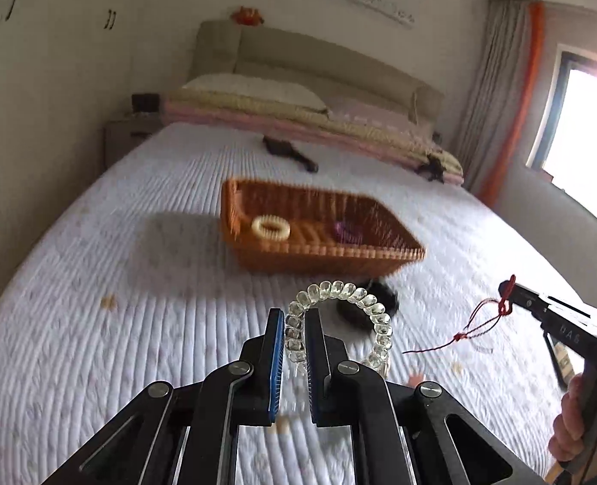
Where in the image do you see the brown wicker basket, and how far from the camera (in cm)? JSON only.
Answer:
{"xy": [328, 249], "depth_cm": 29.9}

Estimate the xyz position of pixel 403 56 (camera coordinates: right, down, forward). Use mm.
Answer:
(832, -1473, 1599)

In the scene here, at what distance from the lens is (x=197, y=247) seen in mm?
341

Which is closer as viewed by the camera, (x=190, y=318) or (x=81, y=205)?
(x=190, y=318)

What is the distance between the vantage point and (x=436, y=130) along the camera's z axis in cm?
200.7

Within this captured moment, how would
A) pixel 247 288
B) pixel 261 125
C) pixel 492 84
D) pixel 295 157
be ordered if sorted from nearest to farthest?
1. pixel 247 288
2. pixel 295 157
3. pixel 261 125
4. pixel 492 84

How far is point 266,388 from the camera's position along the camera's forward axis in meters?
0.072

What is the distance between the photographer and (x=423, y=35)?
148.3 centimetres

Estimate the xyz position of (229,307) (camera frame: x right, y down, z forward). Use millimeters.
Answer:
(-74, 70, 272)

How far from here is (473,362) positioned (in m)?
0.277

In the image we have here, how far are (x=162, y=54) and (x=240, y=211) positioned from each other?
70.86 inches

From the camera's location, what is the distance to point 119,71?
1.182 metres

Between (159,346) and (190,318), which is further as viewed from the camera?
(190,318)

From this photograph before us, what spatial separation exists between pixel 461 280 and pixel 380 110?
127.0 centimetres

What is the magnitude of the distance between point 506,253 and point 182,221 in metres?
0.941

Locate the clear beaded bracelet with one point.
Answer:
(341, 318)

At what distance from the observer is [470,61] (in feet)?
5.311

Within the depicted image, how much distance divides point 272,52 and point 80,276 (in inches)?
67.08

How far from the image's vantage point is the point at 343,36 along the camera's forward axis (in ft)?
4.862
